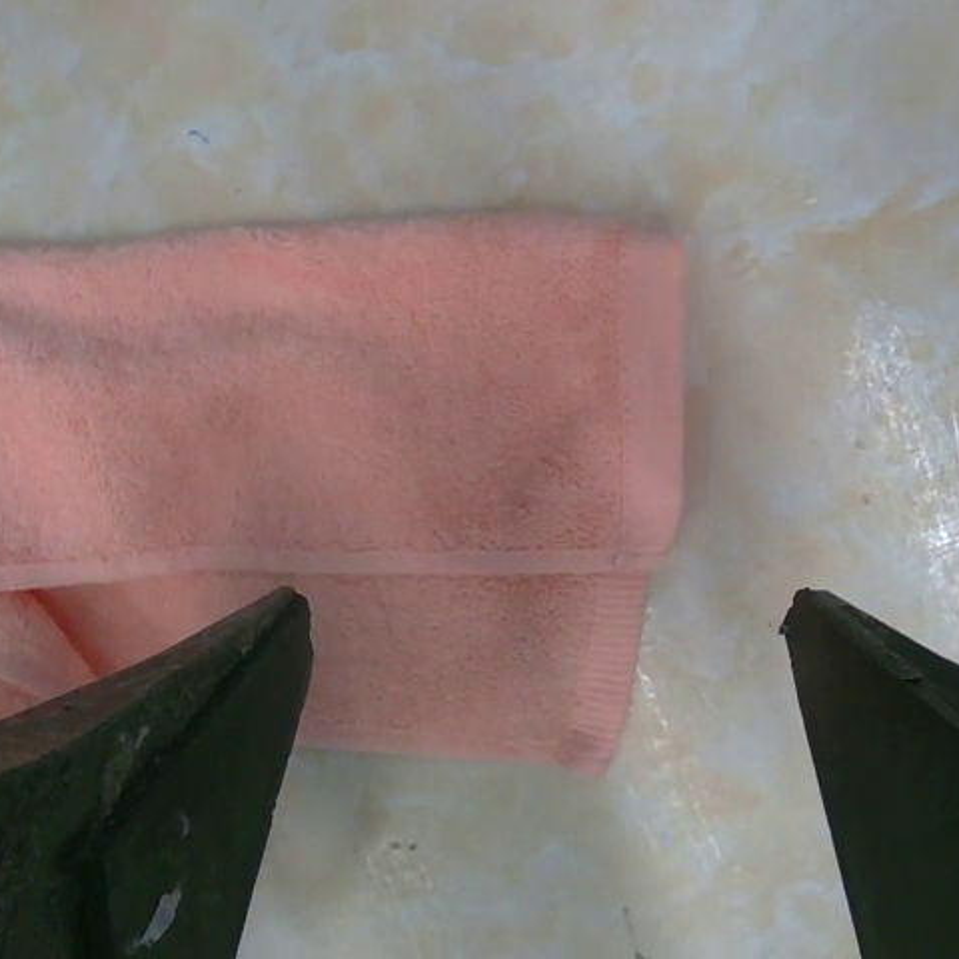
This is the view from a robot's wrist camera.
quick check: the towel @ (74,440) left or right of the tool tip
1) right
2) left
2)
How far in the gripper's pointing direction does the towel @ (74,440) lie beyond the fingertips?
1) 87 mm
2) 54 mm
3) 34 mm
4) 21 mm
1)
